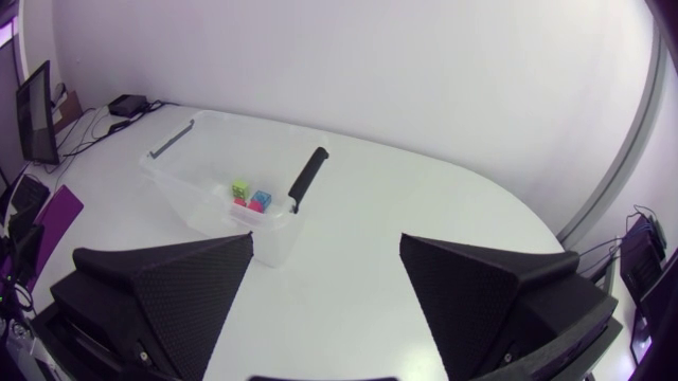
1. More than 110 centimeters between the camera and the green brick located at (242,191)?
no
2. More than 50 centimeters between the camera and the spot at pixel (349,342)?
no
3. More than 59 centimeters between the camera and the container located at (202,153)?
no
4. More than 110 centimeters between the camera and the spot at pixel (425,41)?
no
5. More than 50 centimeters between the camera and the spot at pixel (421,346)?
no
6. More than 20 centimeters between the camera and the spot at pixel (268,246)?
yes
